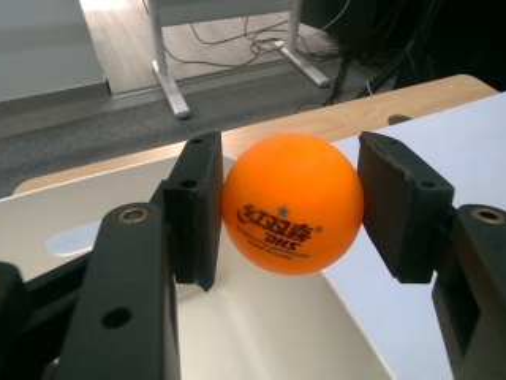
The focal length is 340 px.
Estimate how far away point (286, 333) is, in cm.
24.3
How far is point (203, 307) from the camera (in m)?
0.30
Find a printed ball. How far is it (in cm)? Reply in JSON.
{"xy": [293, 205], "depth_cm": 9.8}
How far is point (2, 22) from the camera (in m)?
1.32
